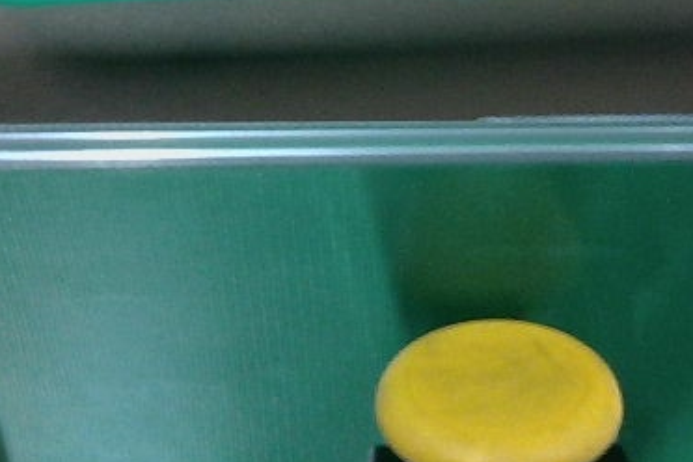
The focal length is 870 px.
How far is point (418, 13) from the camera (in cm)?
20.6
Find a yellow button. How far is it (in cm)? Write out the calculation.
Pixel: (496, 407)
Opposite edges: (377, 407), (623, 407)
Size in the image = 623 − 377 = 246 px
Physical size ≈ 4.0 cm
Distance from the camera = focal length × physical size ÷ size in the image = 870 × 4.0 ÷ 246 = 14.1 cm
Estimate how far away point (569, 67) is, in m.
0.21
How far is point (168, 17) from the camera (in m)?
0.21
